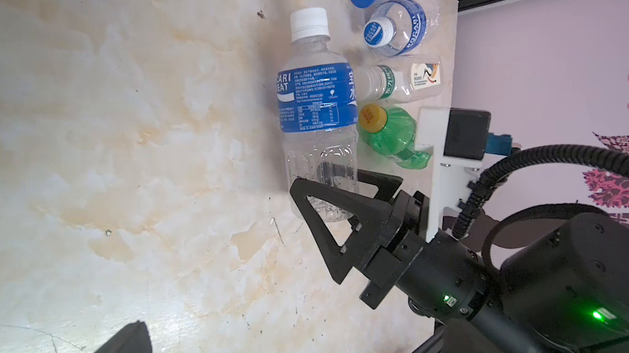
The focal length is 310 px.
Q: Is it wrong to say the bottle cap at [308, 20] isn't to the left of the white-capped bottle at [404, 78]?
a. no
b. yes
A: b. yes
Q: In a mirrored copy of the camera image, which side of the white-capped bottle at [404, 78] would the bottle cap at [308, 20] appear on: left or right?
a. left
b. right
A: b. right
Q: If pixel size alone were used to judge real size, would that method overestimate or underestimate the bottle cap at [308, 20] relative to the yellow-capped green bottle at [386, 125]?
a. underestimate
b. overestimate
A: b. overestimate
